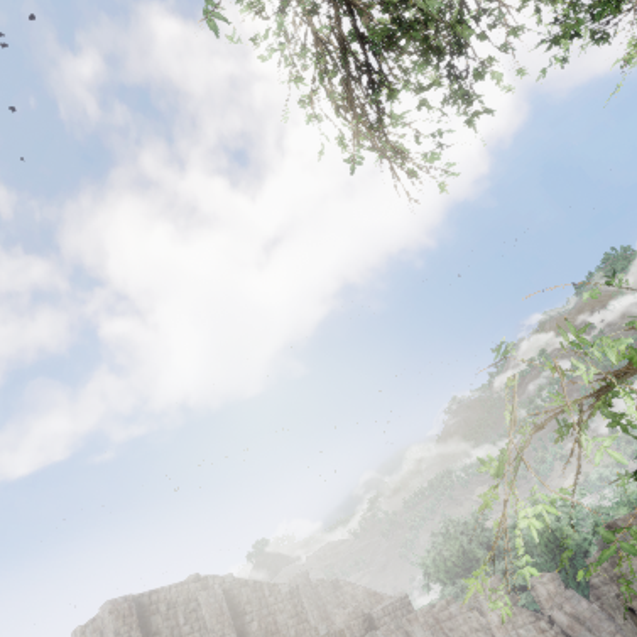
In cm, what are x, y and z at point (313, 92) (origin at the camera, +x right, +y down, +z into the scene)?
(-7, -146, 364)

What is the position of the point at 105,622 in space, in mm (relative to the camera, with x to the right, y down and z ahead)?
(-10509, 14925, 24494)

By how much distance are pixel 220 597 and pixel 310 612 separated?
53.4ft

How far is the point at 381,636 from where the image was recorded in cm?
3093

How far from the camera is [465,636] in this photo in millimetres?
27369

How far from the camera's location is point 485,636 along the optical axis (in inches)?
1049

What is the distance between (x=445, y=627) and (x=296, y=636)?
27.0ft

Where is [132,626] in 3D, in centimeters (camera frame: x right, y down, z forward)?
(-914, 1500, 2449)

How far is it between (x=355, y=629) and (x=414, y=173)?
113ft

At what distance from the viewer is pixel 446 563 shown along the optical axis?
43.1 meters

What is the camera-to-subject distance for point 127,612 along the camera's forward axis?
2473 cm

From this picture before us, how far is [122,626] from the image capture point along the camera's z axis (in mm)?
24199

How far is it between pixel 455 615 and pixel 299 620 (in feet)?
29.0

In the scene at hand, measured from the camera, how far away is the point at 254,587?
98.9ft

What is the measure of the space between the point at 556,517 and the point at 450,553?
39.7 ft

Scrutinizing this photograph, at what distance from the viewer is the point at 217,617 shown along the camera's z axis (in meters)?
27.2

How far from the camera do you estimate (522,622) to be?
83.7 feet
